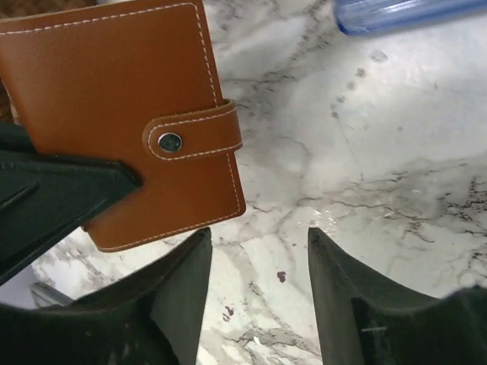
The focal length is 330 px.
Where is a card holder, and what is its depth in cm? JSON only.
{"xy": [111, 82], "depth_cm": 12.3}
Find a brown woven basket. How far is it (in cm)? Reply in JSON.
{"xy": [19, 2], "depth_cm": 24.3}
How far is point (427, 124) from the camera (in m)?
0.153
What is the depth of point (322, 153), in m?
0.191
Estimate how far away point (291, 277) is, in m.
0.232
